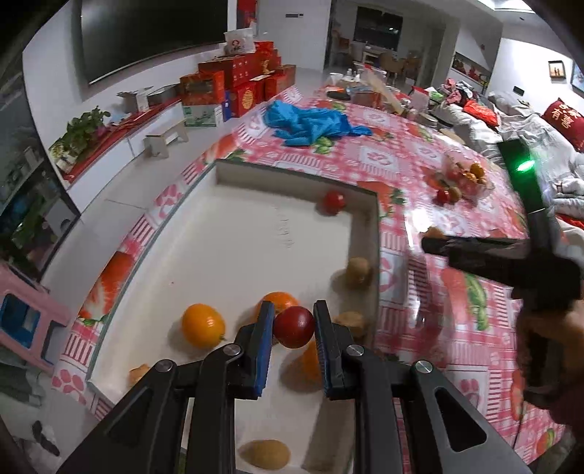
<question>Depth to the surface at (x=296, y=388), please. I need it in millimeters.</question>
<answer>153</answer>
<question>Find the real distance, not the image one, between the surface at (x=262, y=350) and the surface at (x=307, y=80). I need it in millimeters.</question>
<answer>3708</answer>
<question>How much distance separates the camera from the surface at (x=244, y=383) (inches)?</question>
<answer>2.6</answer>
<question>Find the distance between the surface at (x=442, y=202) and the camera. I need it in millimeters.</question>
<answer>305</answer>
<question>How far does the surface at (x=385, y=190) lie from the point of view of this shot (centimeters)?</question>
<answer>30.7</answer>
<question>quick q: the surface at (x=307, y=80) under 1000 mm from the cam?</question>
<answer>No.</answer>
